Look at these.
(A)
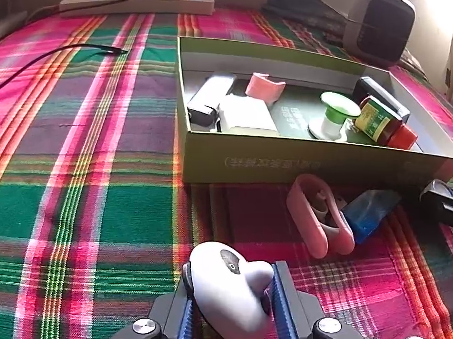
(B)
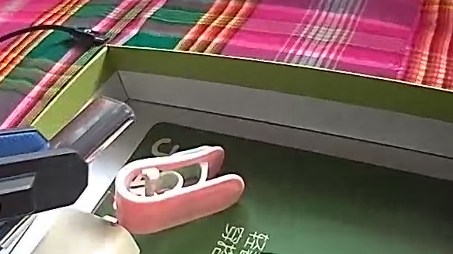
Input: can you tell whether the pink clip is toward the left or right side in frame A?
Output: right
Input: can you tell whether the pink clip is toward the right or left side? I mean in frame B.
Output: left
